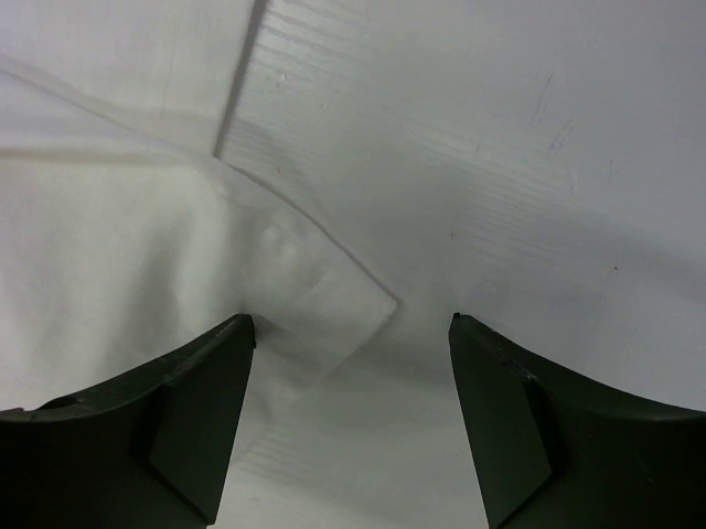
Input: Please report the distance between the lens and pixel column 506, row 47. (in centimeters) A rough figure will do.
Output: 13 cm
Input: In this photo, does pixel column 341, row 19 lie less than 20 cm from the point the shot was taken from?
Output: Yes
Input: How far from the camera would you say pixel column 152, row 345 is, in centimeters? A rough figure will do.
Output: 15 cm
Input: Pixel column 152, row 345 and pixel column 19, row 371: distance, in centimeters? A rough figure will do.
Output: 5 cm
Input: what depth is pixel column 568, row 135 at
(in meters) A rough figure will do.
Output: 0.13 m
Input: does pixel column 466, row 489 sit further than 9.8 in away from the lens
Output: No
